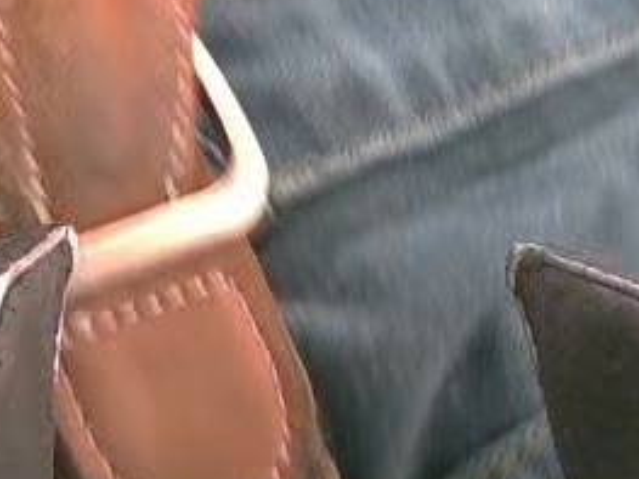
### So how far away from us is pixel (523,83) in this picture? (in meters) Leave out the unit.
0.168

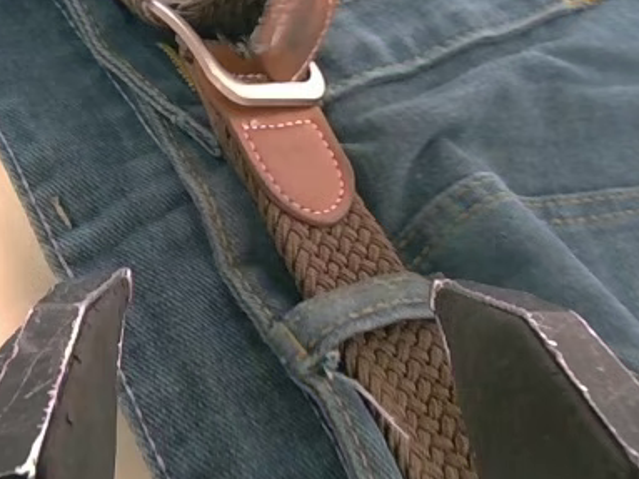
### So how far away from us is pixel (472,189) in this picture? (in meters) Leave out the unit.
0.184

